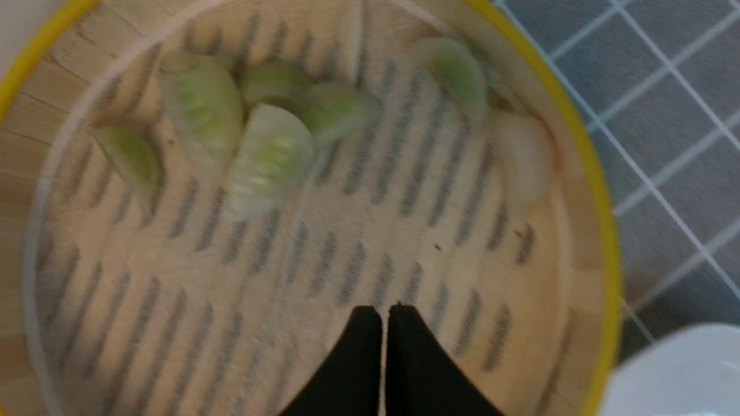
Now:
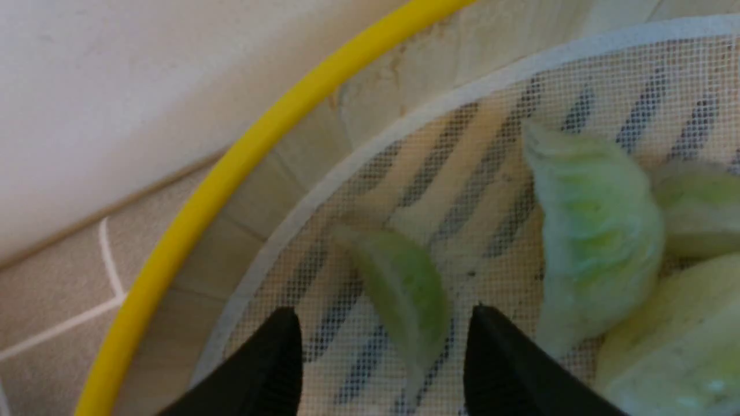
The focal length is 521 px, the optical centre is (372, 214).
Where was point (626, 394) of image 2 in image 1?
[231, 182]
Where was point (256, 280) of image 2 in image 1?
[53, 168]
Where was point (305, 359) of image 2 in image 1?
[92, 206]
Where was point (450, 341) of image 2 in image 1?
[165, 179]
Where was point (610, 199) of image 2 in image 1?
[199, 90]
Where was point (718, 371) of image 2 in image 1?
[259, 161]
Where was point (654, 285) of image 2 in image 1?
[239, 128]
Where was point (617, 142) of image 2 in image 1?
[238, 54]
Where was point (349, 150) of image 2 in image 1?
[87, 85]
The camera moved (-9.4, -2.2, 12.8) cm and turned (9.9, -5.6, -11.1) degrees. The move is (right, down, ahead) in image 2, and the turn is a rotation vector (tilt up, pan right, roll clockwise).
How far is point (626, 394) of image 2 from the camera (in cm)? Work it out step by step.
Same point in image 1: (231, 182)
Lens distortion: small
Corrected for the turn = (231, 182) rotated by (-9.9, 5.6, 11.1) degrees = (284, 250)
Parallax in x = 284 - 626 = -342 px
Pixels from centre = 284 - 372 = -88 px
Depth = (focal length * move right - pixels from centre * move ahead) / parallax = (521 * (-9.4) - (-88) * 12.8) / (-342) = (-4897.4 - (-1126.4)) / (-342) = -3771 / (-342) = 11.0 cm
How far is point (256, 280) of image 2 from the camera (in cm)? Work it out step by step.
Same point in image 1: (53, 168)
Lens distortion: small
Corrected for the turn = (53, 168) rotated by (-9.9, 5.6, 11.1) degrees = (127, 206)
Parallax in x = 127 - 256 = -129 px
Pixels from centre = 127 - 372 = -245 px
Depth = (focal length * move right - pixels from centre * move ahead) / parallax = (521 * (-9.4) - (-245) * 12.8) / (-129) = (-4897.4 - (-3136)) / (-129) = -1761.4 / (-129) = 13.7 cm
